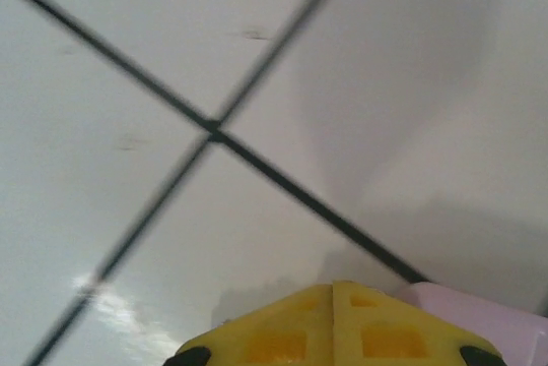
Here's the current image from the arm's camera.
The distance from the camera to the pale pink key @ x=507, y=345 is 95 mm.
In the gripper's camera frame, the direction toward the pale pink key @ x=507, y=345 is down.
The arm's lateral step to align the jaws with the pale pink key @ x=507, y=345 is 42 mm to the right.
